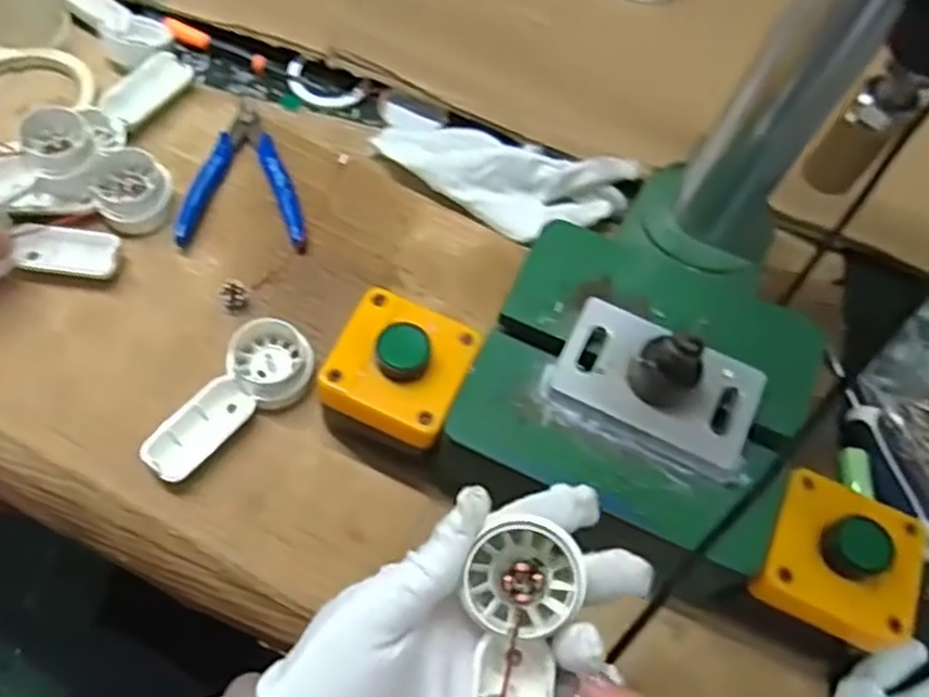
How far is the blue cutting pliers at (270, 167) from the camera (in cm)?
49.4
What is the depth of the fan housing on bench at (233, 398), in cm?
42.4
